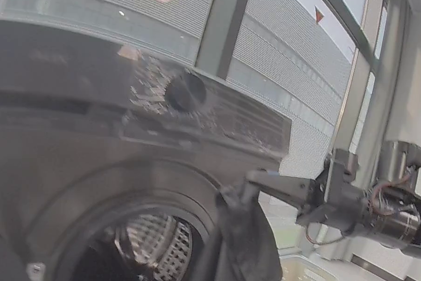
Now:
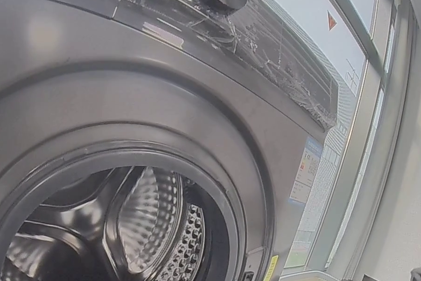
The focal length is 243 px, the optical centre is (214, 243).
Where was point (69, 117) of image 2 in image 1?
[102, 196]
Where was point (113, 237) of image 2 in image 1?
[123, 237]
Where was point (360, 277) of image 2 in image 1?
[348, 256]
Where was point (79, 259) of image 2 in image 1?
[99, 256]
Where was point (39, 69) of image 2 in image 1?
[83, 175]
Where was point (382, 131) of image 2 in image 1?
[372, 118]
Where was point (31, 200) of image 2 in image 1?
[86, 242]
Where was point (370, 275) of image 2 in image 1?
[359, 255]
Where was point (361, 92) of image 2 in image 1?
[351, 80]
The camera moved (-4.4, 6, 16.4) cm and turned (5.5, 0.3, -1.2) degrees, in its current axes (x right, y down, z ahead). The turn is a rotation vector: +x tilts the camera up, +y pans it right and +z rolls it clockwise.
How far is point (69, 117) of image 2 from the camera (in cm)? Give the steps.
Same point in image 1: (102, 196)
Lens distortion: too large to triangulate
Depth by eye: about 16.0 cm
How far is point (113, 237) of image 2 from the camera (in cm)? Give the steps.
Same point in image 1: (123, 237)
Lens distortion: too large to triangulate
Depth by eye: about 52.0 cm
